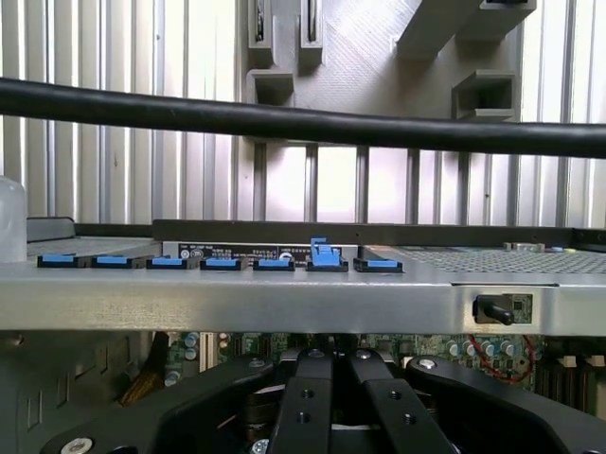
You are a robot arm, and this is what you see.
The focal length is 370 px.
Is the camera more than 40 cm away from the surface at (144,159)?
nope
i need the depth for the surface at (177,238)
From the viewpoint of this photo, the surface at (177,238) is 27.4 cm away.
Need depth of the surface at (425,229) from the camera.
Along the camera's viewing axis, the surface at (425,229) is 27.2 cm out.
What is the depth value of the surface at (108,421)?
The surface at (108,421) lies at roughly 8.0 cm from the camera.
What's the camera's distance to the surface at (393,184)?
The camera sees the surface at (393,184) at a depth of 28.9 cm.
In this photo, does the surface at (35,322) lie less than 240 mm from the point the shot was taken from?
yep
